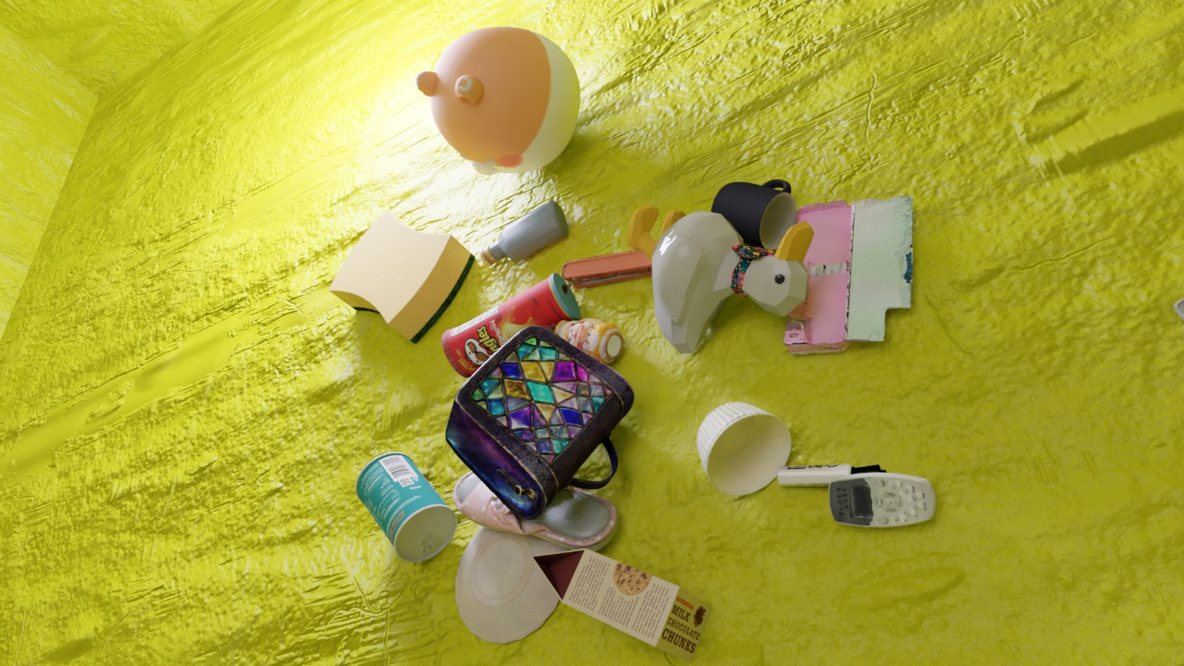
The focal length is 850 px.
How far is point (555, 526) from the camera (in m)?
1.148
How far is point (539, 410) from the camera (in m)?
1.073
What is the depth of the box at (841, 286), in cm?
112.3
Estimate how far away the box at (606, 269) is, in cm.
134.1
